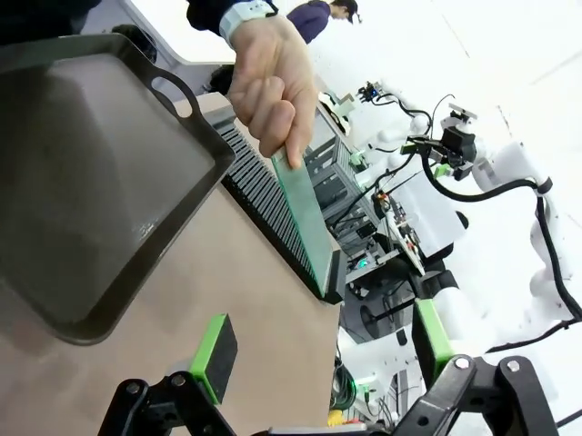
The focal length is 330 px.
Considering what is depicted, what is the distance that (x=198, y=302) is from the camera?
422mm

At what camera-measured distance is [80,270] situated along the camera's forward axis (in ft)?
0.807

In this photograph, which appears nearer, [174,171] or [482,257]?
[174,171]

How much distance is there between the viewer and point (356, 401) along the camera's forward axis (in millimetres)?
820

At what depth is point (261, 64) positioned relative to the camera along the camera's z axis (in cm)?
27.6

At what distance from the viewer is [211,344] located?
5.05 inches

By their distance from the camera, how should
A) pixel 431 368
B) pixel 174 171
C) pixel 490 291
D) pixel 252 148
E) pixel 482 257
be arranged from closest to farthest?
1. pixel 431 368
2. pixel 174 171
3. pixel 252 148
4. pixel 490 291
5. pixel 482 257

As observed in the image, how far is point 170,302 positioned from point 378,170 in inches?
87.46

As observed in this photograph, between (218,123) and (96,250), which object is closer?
(96,250)

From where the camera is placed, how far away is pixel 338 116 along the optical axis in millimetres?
2236

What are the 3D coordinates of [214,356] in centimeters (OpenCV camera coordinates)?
(-3.1, 5.4, 12.4)

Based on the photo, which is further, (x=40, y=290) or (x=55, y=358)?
(x=55, y=358)

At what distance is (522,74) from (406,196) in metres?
2.670

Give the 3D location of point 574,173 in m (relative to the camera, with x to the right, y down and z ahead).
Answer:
(3.702, -0.640, 3.142)

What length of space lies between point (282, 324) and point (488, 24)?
428.7 centimetres

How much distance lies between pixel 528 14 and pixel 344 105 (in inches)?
122.54

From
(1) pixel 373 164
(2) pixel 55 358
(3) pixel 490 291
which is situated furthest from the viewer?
(3) pixel 490 291

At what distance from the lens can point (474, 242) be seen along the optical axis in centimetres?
368.9

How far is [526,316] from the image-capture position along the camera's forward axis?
2.315 ft

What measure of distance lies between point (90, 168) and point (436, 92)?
13.610 ft

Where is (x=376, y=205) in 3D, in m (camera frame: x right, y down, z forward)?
(0.671, -0.135, 2.555)

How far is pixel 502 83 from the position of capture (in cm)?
329.4

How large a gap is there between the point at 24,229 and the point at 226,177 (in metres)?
0.421
